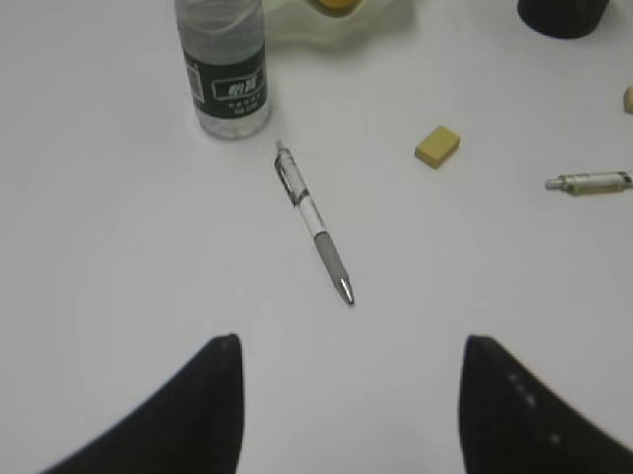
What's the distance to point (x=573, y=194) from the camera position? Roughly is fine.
442mm
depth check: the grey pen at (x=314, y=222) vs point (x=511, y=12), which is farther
point (x=511, y=12)
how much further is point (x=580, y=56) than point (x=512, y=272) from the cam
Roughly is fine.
121mm
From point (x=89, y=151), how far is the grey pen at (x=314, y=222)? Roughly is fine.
188mm
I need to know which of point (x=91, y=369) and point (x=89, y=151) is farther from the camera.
point (x=89, y=151)
